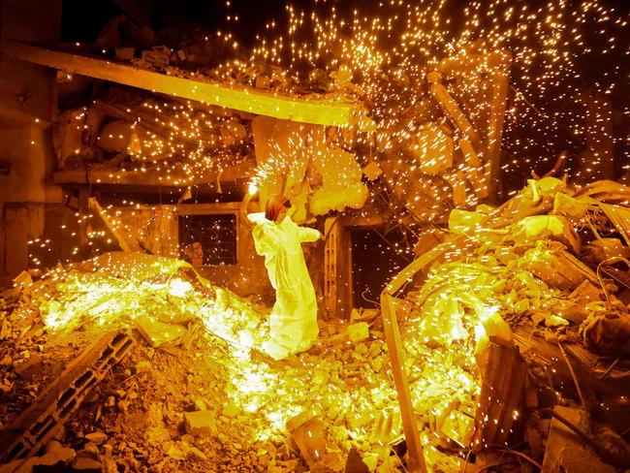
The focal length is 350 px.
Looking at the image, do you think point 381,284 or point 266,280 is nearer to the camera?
point 266,280

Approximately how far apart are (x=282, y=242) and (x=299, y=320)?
1.26m

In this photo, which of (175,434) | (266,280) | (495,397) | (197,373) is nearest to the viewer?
(495,397)

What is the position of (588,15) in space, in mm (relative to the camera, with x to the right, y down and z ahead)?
(5161, -4156, 6680)

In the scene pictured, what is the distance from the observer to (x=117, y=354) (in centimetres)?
438

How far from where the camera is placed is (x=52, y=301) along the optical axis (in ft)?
18.1

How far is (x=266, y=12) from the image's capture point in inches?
401

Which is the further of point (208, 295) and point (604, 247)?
point (208, 295)

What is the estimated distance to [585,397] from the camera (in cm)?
317

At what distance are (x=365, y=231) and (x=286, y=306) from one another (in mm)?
3790

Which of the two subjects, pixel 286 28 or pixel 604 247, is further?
pixel 286 28

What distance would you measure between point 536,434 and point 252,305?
4982 mm

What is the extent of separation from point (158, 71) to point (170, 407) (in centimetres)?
575

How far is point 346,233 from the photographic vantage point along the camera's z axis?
7.54 metres

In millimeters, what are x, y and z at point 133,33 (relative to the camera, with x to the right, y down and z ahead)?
(-4159, -4647, 8109)

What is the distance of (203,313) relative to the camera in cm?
601

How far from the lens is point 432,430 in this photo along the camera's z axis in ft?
12.6

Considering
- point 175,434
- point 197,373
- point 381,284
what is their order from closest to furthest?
point 175,434 < point 197,373 < point 381,284

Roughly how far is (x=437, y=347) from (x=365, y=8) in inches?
306

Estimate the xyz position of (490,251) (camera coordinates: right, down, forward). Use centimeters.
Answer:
(262, 22, 527)

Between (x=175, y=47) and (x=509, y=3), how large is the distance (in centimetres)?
715

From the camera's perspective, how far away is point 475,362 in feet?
13.4

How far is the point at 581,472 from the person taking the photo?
106 inches
